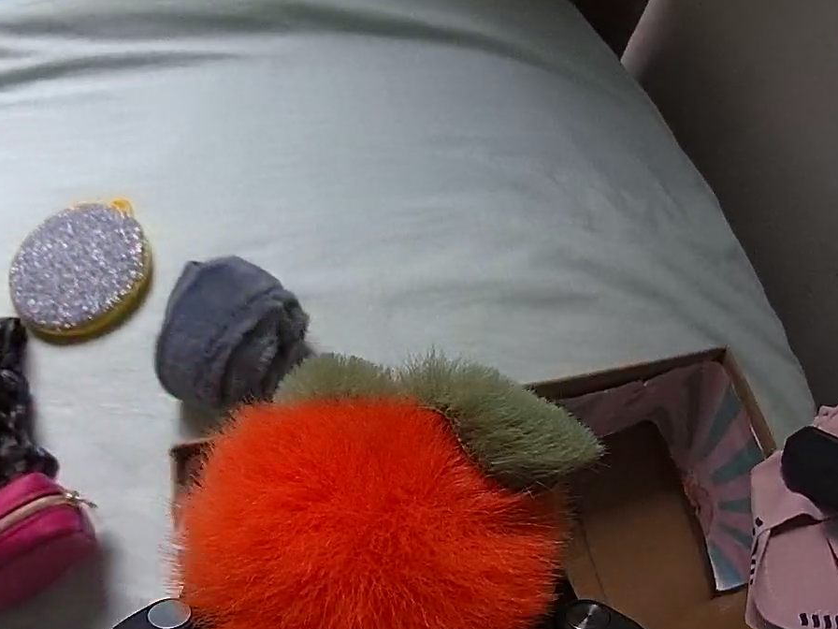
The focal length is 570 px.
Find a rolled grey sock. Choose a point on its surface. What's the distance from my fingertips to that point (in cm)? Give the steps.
Where the fingertips would meet: at (376, 519), depth ≈ 13.1 cm
Rolled grey sock: at (224, 342), depth ≈ 30.4 cm
Ahead = object depth − fingertip depth = 30.4 − 13.1 = 17.3 cm
Right of the fingertips ≈ -8.2 cm
Down from the fingertips ≈ -5.0 cm
Total distance = √(ahead² + right² + down²) = √(17.3² + (-8.2)² + (-5.0)²) = 19.8 cm
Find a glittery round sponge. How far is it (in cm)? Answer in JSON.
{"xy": [78, 270], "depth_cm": 36.6}
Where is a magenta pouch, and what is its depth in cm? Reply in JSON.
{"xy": [7, 551], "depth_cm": 23.9}
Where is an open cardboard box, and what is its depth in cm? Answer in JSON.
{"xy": [643, 555], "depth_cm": 32.7}
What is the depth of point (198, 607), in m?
0.075
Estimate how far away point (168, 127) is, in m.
0.440
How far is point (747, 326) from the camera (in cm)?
42.1
